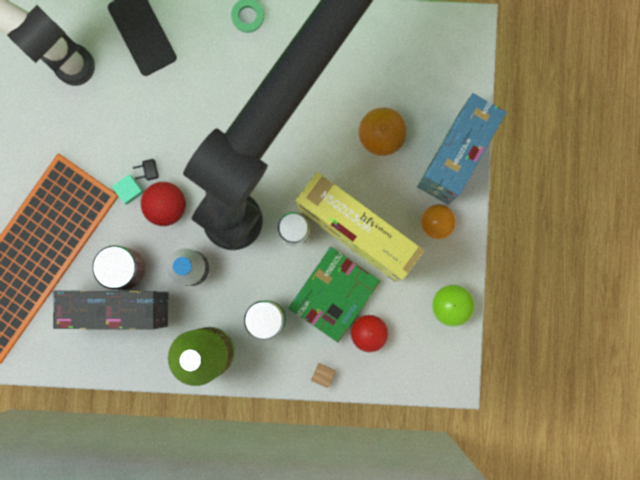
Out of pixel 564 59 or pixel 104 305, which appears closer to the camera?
pixel 104 305

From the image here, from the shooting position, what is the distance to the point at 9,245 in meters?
2.295

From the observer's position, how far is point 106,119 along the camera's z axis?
231.7cm

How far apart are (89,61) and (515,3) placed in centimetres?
116.5

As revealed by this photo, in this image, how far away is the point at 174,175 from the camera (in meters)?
2.312

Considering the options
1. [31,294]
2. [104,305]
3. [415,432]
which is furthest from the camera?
[415,432]

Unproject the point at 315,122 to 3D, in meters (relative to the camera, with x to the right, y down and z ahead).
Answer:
(-0.008, -0.206, 2.314)

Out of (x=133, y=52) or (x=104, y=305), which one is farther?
(x=133, y=52)

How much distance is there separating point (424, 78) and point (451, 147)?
260 millimetres

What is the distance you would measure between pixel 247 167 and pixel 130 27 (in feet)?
2.200

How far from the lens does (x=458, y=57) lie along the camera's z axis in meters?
2.316

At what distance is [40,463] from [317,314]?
1.718 ft

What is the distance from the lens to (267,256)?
7.560ft

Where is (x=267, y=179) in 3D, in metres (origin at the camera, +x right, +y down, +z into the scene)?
(-0.092, -0.106, 2.310)

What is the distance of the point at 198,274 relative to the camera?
2.181 metres

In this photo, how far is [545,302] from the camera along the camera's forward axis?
118.75 inches

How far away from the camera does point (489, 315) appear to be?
301.6cm

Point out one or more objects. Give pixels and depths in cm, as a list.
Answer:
- bottle (200, 355): 200.5 cm
- box (110, 310): 211.2 cm
